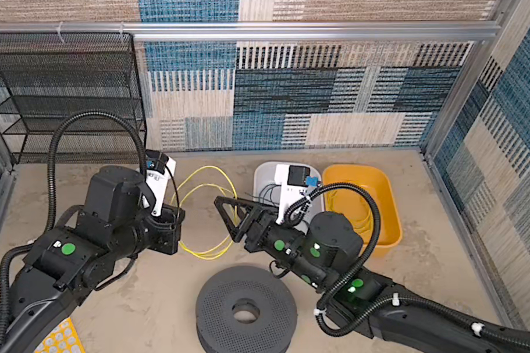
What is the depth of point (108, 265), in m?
0.53
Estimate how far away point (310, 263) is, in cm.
60.6
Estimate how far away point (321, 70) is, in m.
1.10
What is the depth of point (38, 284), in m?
0.48
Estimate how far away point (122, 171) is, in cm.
56.8
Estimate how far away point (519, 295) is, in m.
0.95
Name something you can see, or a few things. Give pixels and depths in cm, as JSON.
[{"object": "dark grey foam spool", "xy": [246, 346], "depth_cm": 81.9}, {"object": "black wire shelf rack", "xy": [27, 86], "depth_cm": 110.1}, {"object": "yellow calculator", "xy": [63, 351], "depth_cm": 86.7}]
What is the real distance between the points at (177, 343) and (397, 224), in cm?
55.7
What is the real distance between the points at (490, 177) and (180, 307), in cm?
78.3
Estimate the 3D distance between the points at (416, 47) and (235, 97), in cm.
44.6
